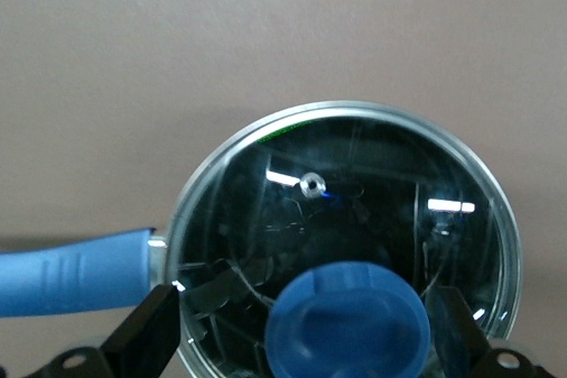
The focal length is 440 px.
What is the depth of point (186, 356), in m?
0.21
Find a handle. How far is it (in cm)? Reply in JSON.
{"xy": [98, 274], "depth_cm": 20.9}
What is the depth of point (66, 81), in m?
0.28
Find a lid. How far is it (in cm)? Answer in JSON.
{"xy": [322, 184], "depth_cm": 20.4}
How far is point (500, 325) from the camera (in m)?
0.22
